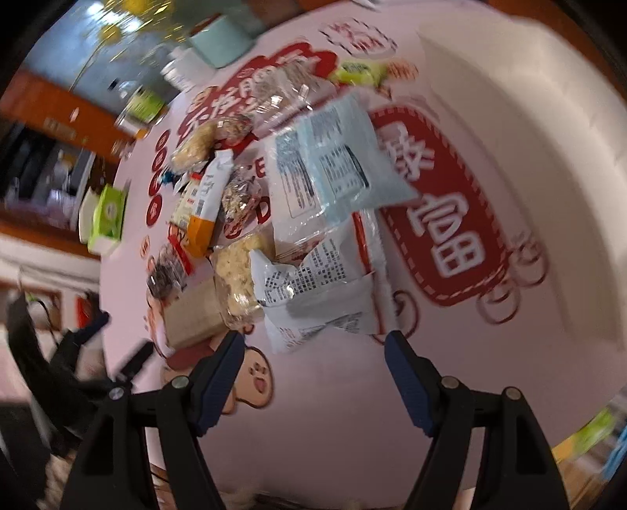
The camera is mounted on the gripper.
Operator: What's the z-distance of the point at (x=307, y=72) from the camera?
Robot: 8.0 in
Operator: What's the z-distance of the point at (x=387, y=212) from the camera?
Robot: 7.4 in
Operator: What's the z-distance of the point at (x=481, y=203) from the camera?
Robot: 6.2 in
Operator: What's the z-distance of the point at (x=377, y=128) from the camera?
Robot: 8.0 in
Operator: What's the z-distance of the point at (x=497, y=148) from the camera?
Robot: 5.9 in
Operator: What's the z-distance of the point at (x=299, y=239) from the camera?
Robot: 7.8 in
